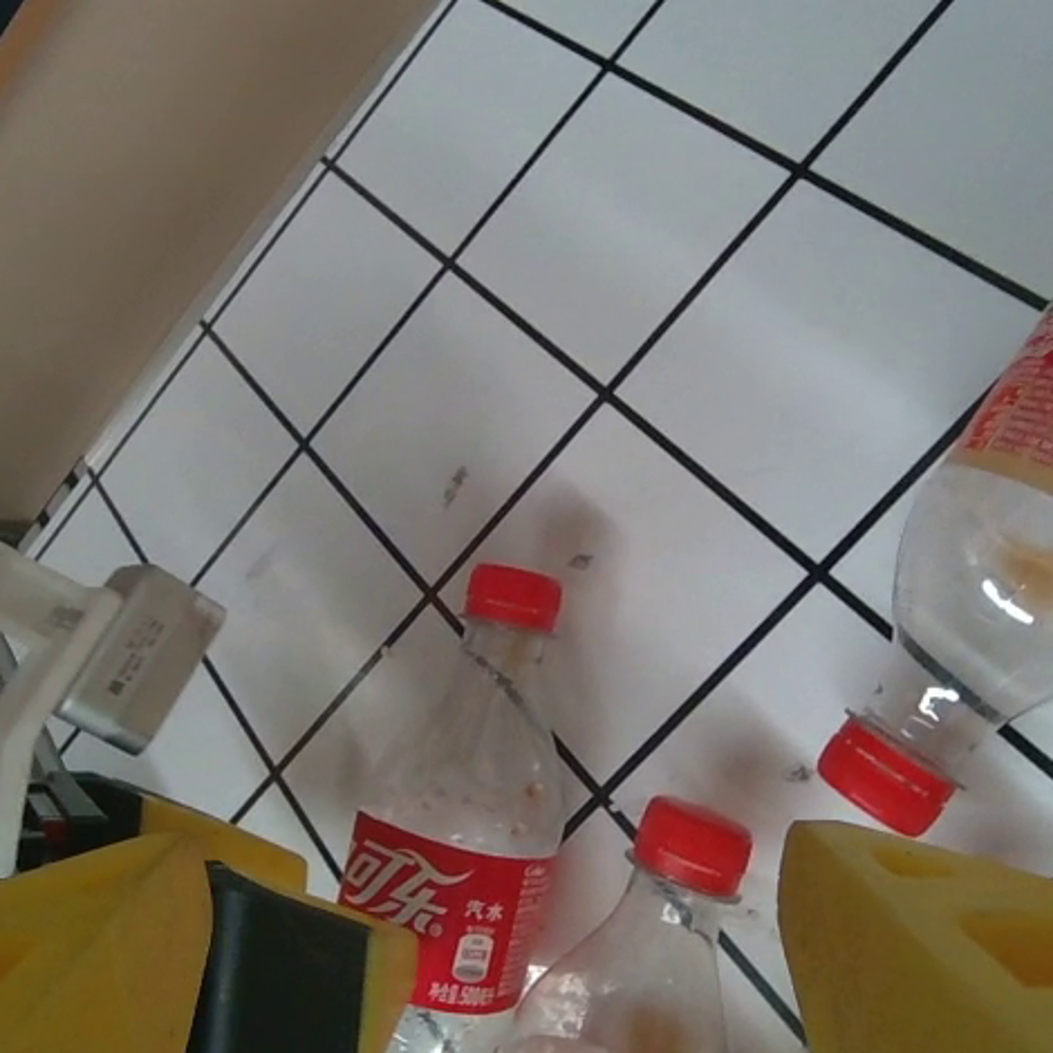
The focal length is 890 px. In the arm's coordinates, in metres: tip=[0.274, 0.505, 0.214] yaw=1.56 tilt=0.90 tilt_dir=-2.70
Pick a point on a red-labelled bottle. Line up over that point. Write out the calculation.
Red-labelled bottle: pixel (462, 818)
Spot straight below the gripper: (813, 844)
Offset right in the picture ≈ -0.093 m
Offset up in the picture ≈ 0.009 m
Picture right, in the arm's axes = (cos(yaw), sin(yaw)) = (cos(1.56), sin(1.56)) = (0.011, 1.000)
Picture up, in the arm's axes = (-sin(yaw), cos(yaw)) = (-1.000, 0.011)
Move = offset right × picture right + offset up × picture up = -0.093 × (0.011, 1.000) + 0.009 × (-1.000, 0.011) = (-0.010, -0.093) m
Goal = tip + move = (0.274, 0.505) + (-0.010, -0.093) = (0.264, 0.412) m
Length of the move = √((-0.010)² + (-0.093)²) = 0.094 m
Lined up already (within 0.02 m)? 0.094 ≥ 0.02, so no
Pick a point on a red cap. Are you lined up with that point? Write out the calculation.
Red cap: pixel (691, 845)
Spot straight below the gripper: (813, 844)
Offset right in the picture ≈ -0.024 m
Offset up in the picture ≈ 0.000 m
Picture right, in the arm's axes = (cos(yaw), sin(yaw)) = (cos(1.56), sin(1.56)) = (0.011, 1.000)
Picture up, in the arm's axes = (-sin(yaw), cos(yaw)) = (-1.000, 0.011)
Move = offset right × picture right + offset up × picture up = -0.024 × (0.011, 1.000) + 0.000 × (-1.000, 0.011) = (0.000, -0.024) m
Goal = tip + move = (0.274, 0.505) + (0.000, -0.024) = (0.274, 0.481) m
Length of the move = √(0.000² + (-0.024)²) = 0.024 m
Lined up (within 0.02 m)? 0.024 ≥ 0.02, so no
